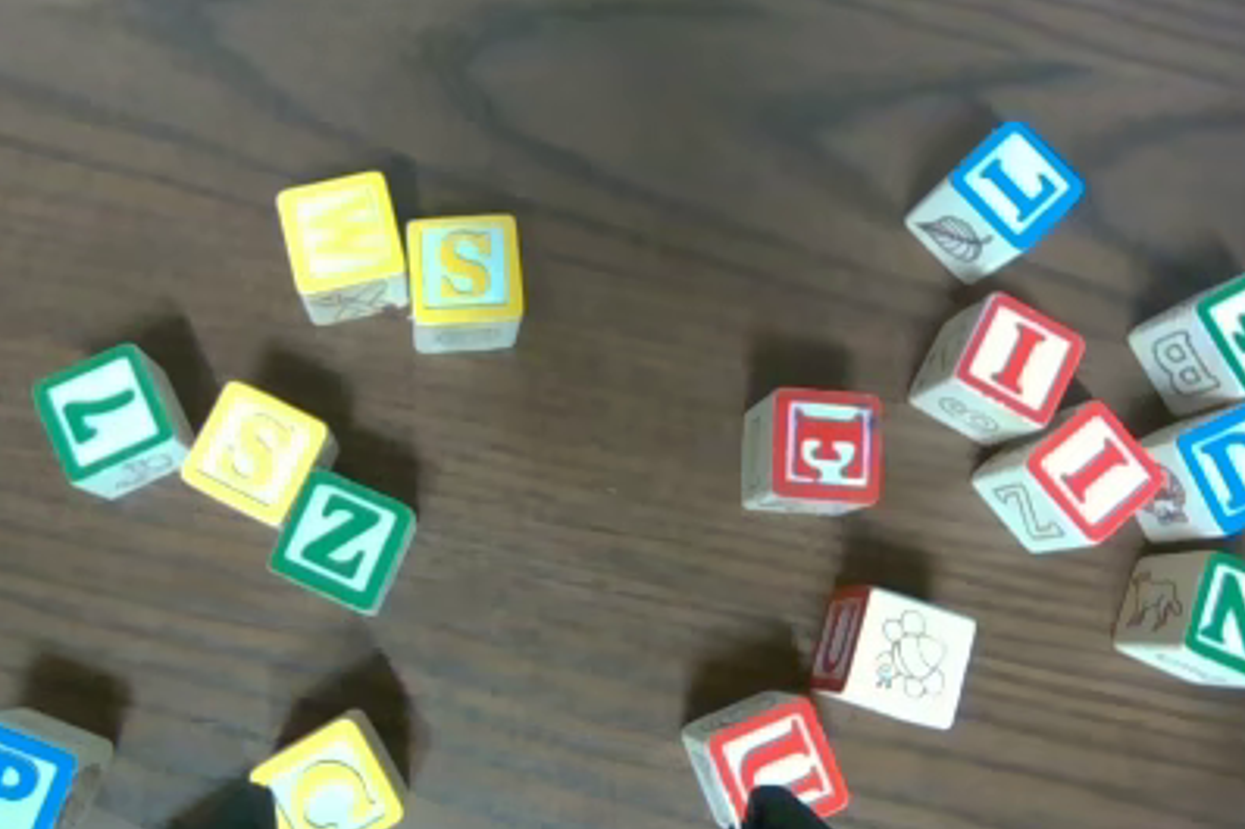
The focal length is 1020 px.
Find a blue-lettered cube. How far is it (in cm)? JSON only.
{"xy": [980, 220], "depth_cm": 28.8}
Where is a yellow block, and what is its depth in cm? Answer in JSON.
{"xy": [326, 777], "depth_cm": 25.6}
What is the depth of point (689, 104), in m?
0.319
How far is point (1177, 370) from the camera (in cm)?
30.2
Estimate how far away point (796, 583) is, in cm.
29.9
